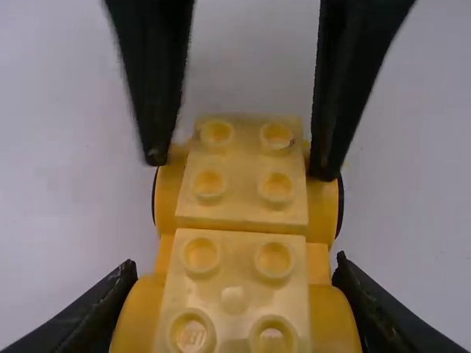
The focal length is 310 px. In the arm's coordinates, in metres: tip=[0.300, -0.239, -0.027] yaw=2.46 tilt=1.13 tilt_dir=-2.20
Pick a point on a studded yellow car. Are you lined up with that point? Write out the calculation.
Studded yellow car: at (241, 183)
Where the gripper would land if lowered vertically: (229, 279)
Gap right in the picture ~ 0.006 m
Gap up in the picture ~ 0.016 m
Picture right, in the arm's axes = (cos(yaw), sin(yaw)) = (cos(2.46), sin(2.46)) = (-0.777, 0.630)
Picture up, in the arm's axes = (-sin(yaw), cos(yaw)) = (-0.630, -0.777)
Move = gap right * picture right + gap up * picture up = 0.006 * (-0.777, 0.630) + 0.016 * (-0.630, -0.777) = (-0.015, -0.009) m
Goal = tip + move = (0.300, -0.239) + (-0.015, -0.009) = (0.285, -0.248) m
Length of the move = sqrt((-0.015)**2 + (-0.009)**2) = 0.017 m
Lined up (within 0.02 m)? 0.017 < 0.02, so yes
